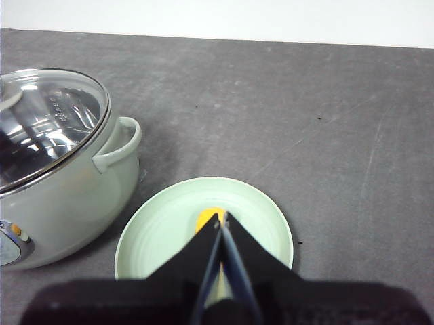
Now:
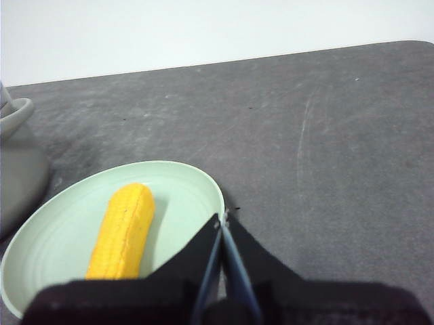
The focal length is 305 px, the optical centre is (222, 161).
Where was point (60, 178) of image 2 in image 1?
[144, 170]
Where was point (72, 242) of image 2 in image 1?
[163, 244]
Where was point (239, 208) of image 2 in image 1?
[301, 243]
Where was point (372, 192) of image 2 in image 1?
[423, 255]
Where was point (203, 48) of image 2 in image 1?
[278, 24]
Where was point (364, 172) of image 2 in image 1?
[421, 229]
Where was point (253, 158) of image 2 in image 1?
[318, 187]
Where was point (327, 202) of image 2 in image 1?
[381, 256]
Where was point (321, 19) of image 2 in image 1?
[412, 15]
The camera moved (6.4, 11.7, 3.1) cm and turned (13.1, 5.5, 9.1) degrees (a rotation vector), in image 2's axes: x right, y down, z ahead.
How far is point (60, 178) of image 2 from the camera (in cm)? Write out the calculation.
In image 1: (144, 170)
Lens distortion: small
Without the rotation = (144, 170) rotated by (-13.1, -5.5, -9.1) degrees = (117, 258)
Disparity in y = 258 - 178 = 80 px
Pixels from centre = 258 - 161 = 97 px
Depth = (focal length * move down - pixels from centre * move ahead) / disparity = (305 * 11.7 - 97 * 3.1) / 80 = (3568.5 - 300.7) / 80 = 3267.8 / 80 = 40.8 cm
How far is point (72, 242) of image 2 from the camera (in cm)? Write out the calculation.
In image 1: (163, 244)
Lens distortion: small
Without the rotation = (163, 244) rotated by (-13.1, -5.5, -9.1) degrees = (146, 340)
Disparity in y = 340 - 242 = 98 px
Pixels from centre = 340 - 161 = 179 px
Depth = (focal length * move down - pixels from centre * move ahead) / disparity = (305 * 11.7 - 179 * 3.1) / 98 = (3568.5 - 554.9) / 98 = 3013.6 / 98 = 30.8 cm
